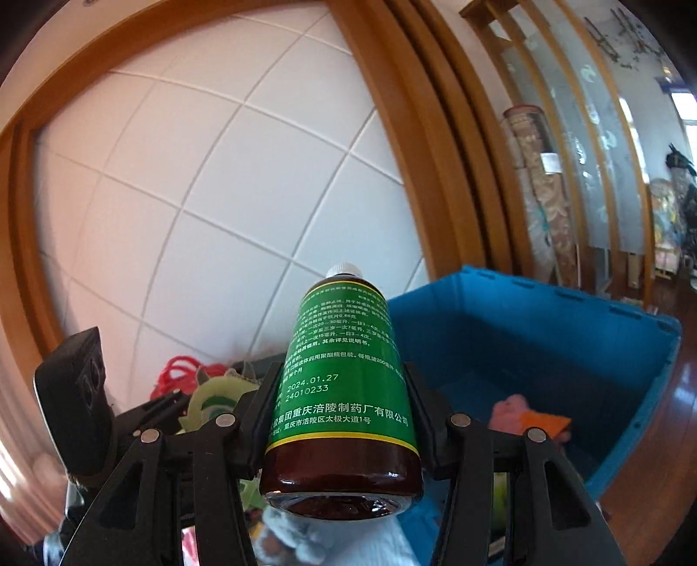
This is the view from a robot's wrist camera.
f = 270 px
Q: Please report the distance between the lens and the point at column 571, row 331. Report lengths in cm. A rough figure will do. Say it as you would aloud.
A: thirty-four centimetres
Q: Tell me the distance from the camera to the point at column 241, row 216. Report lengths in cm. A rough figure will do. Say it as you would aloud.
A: eighty centimetres
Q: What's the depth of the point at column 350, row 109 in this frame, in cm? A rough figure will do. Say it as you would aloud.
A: seventy-nine centimetres
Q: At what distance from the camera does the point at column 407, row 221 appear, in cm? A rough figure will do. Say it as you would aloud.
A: ninety-two centimetres
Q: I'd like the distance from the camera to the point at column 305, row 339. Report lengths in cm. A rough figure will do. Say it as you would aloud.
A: ten centimetres
